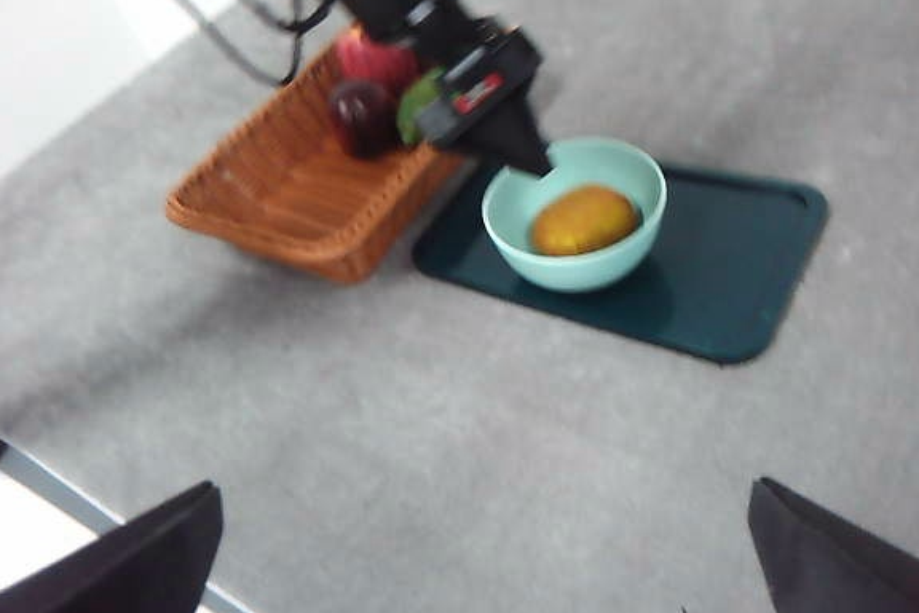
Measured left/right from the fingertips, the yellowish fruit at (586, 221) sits 67 millimetres to the right.
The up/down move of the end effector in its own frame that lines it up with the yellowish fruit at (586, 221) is 32 millimetres down.
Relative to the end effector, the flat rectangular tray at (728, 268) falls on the right.
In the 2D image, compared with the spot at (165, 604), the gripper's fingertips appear higher.
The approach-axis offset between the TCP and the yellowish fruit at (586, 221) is 364 millimetres.
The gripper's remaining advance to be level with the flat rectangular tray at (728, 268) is 354 millimetres.
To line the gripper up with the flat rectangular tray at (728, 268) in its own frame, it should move 161 millimetres to the right and 63 millimetres down.
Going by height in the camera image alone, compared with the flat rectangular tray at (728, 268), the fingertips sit lower.
